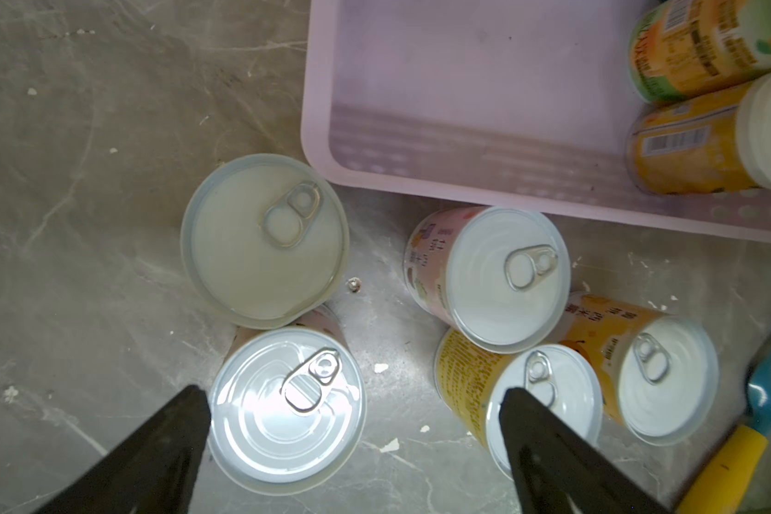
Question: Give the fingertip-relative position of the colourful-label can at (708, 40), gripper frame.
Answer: 236mm to the right, 100mm up, 170mm forward

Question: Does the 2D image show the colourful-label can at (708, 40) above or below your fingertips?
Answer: above

